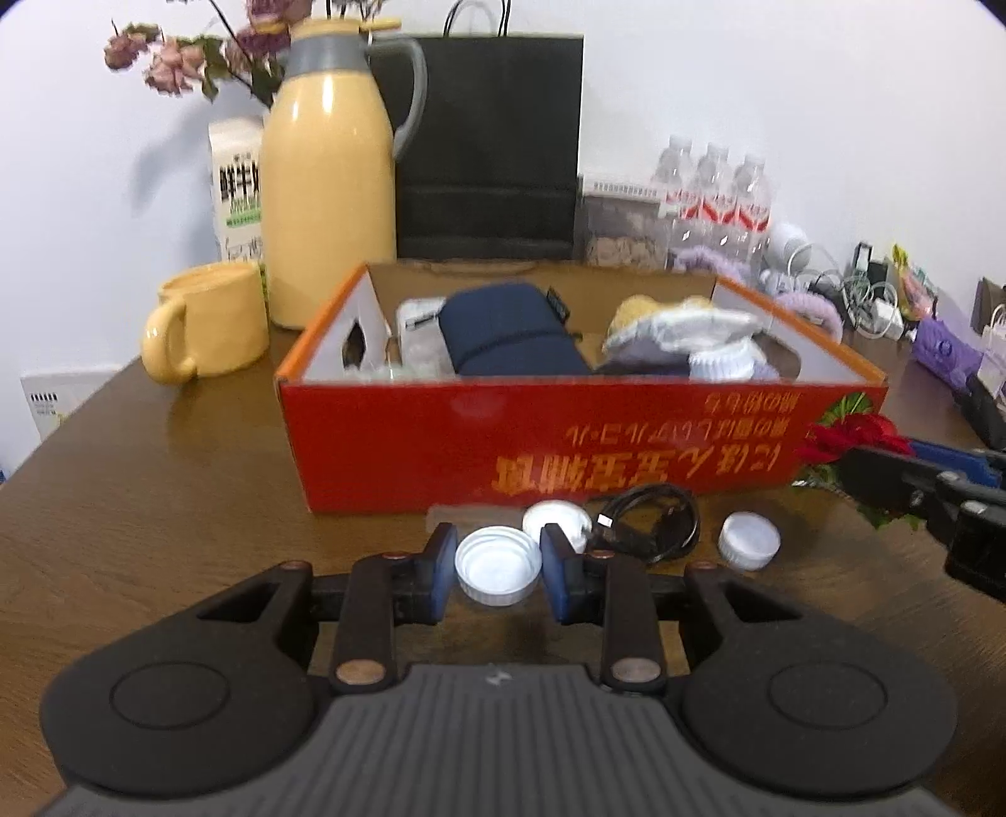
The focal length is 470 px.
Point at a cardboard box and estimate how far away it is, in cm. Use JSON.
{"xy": [494, 440], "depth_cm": 19.2}
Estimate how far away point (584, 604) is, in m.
0.101
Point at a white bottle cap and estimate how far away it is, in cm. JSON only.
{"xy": [749, 540], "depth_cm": 18.9}
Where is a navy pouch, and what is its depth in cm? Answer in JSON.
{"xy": [501, 330], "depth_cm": 24.9}
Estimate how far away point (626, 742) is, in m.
0.045
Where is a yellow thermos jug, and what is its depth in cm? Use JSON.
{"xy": [330, 154], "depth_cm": 34.6}
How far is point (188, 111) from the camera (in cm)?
48.9
